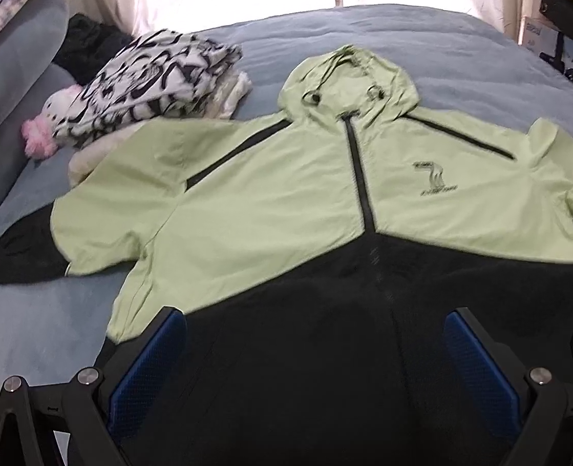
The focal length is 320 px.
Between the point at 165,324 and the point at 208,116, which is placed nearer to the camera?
the point at 165,324

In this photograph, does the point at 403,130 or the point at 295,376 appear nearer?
the point at 295,376

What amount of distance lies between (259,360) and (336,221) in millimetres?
188

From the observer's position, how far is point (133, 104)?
46.7 centimetres

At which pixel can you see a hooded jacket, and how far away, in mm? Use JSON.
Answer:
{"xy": [275, 209], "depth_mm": 413}

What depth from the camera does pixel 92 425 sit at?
52mm

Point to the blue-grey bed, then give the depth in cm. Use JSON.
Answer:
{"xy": [454, 40], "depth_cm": 74.8}

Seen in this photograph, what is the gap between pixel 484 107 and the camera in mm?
488

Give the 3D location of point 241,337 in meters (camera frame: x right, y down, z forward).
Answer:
(-0.043, 0.098, 0.283)

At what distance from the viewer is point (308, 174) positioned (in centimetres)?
44.7

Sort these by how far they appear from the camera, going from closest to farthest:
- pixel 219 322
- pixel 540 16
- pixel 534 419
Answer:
pixel 534 419 → pixel 219 322 → pixel 540 16

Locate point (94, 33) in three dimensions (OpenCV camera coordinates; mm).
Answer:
(-1001, -963, 1111)

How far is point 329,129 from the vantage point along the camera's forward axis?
51.5cm

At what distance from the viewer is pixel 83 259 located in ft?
1.328

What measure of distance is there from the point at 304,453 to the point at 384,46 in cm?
93.6

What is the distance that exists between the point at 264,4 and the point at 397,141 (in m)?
1.332

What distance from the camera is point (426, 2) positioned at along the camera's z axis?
114.5 cm

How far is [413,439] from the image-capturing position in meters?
0.183

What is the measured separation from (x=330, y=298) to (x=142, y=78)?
0.518 meters

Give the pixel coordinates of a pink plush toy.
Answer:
[39, 137]
